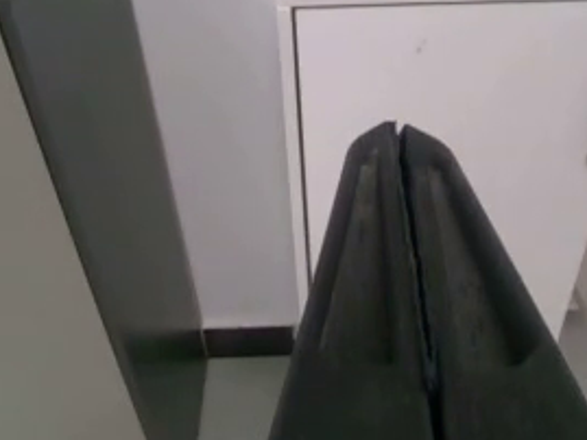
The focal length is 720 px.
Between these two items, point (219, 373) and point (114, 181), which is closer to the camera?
point (114, 181)

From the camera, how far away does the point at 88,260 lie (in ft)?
2.014

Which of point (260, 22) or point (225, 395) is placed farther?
point (225, 395)

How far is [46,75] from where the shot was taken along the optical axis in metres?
0.515

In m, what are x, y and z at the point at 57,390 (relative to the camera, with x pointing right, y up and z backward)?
(-0.232, -0.169, -0.736)

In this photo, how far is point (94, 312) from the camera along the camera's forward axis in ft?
2.148

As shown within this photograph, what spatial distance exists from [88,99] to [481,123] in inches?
12.53

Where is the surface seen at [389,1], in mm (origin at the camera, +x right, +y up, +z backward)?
(62, 140, -442)

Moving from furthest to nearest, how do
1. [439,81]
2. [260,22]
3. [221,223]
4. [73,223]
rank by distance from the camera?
[221,223], [260,22], [73,223], [439,81]

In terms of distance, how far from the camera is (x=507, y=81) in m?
0.480

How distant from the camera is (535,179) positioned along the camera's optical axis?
53.8cm

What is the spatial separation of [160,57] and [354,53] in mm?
350

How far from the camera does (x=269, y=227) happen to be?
922 mm

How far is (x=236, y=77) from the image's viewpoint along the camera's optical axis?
777 mm

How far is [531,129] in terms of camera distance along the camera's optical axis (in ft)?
1.662

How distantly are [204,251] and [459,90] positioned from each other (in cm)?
53.9

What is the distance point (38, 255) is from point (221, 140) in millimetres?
286

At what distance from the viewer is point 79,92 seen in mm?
577

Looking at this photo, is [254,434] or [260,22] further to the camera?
[254,434]

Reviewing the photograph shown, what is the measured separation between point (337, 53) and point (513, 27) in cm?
11.8

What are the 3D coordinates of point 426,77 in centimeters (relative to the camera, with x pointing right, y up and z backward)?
(9.3, 9.8, -48.0)

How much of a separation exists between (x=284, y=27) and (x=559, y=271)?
328 millimetres

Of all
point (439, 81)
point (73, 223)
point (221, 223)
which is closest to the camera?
point (439, 81)
